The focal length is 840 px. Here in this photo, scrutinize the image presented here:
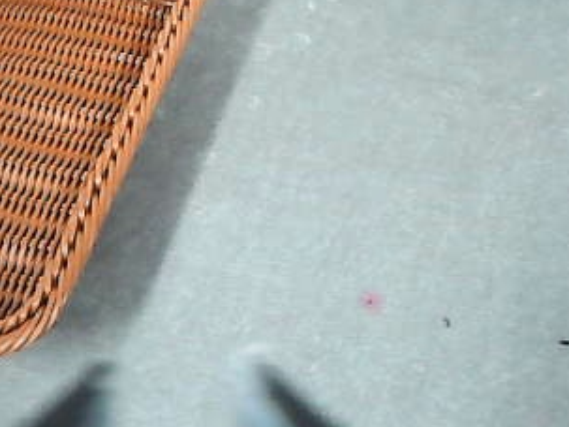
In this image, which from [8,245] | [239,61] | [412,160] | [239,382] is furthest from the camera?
[239,61]

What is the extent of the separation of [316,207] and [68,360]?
0.150 m

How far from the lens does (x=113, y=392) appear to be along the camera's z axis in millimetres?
403

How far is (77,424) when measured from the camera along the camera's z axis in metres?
0.100

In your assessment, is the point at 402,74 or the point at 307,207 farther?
the point at 402,74

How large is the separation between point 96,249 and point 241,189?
8.4 cm

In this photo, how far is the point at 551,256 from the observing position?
0.432m

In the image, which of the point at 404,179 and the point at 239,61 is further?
the point at 239,61

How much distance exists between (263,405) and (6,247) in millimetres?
350

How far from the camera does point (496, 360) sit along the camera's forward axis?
1.334 ft

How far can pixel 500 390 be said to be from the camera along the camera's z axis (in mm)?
399

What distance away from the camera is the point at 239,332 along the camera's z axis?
41.6 centimetres

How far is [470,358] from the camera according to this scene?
1.337 feet

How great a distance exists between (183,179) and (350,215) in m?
0.093

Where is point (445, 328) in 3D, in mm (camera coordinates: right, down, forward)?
(76, 55, 415)

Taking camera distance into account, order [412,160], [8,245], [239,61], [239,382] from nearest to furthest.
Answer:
[239,382]
[8,245]
[412,160]
[239,61]

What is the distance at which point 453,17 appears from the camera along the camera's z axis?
51.1 centimetres

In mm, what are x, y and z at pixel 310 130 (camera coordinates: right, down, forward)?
(14, -46, 473)

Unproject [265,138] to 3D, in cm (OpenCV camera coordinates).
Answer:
(-1.0, -4.2, 47.2)

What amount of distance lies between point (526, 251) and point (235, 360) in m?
0.153

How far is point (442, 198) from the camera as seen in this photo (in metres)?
0.450

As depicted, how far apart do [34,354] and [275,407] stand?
33.2 centimetres

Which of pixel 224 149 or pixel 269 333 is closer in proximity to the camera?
pixel 269 333
